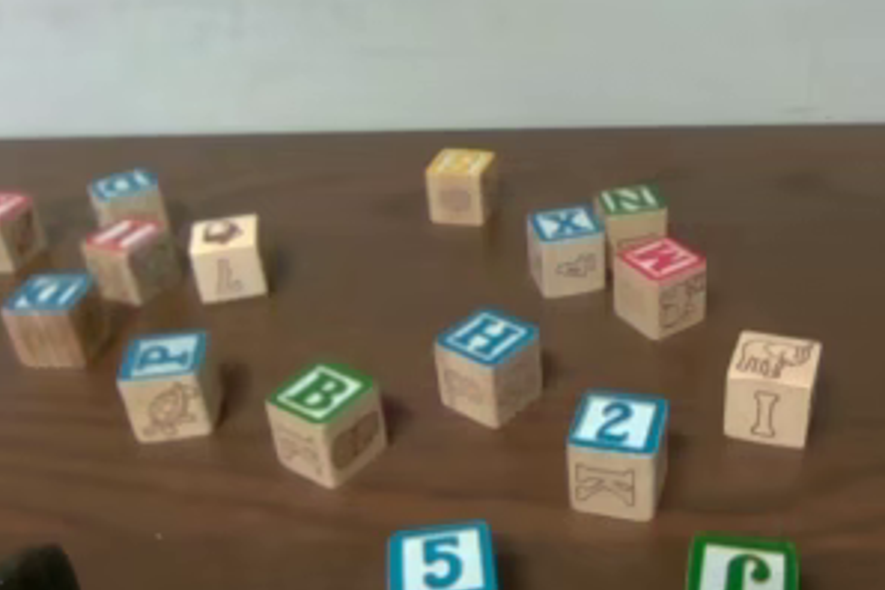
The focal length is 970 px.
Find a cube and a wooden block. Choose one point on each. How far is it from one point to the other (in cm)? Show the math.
Cube: at (329, 409), depth ≈ 33.6 cm
Wooden block: at (773, 365), depth ≈ 34.8 cm
Gap across the image ≈ 15.8 cm
Depth gap = 34.8 - 33.6 = 1.2 cm
Straight-line distance = √(gap across the image² + depth gap²) = √(15.8² + 1.2²) = 15.8 cm
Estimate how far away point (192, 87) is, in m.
0.623
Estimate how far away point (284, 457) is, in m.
0.353
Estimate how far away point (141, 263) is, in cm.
45.4
